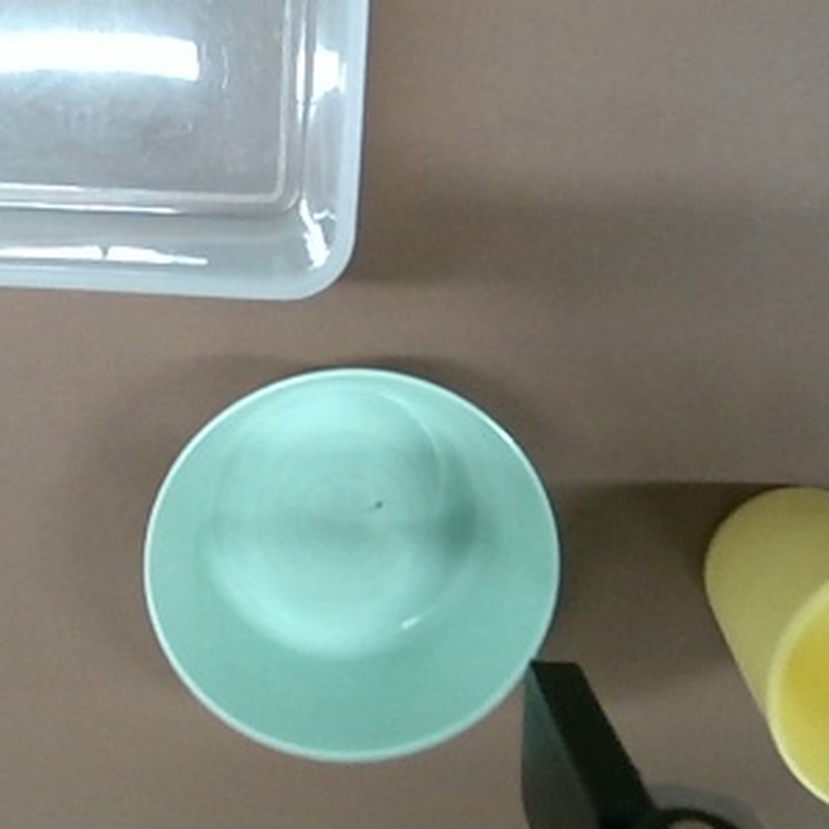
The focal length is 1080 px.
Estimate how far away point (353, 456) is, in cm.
34.8
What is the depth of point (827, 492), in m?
0.34
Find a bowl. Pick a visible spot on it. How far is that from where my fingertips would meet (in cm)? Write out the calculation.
Where the fingertips would meet: pixel (221, 728), depth ≈ 16.4 cm
Bowl: pixel (356, 564), depth ≈ 35.4 cm
Forward = object depth − fingertip depth = 35.4 − 16.4 = 19.0 cm
Right of the fingertips ≈ 3.3 cm
Down from the fingertips ≈ 1.7 cm
Total distance = √(forward² + right² + down²) = √(19.0² + 3.3² + 1.7²) = 19.4 cm
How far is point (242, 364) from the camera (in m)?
0.34
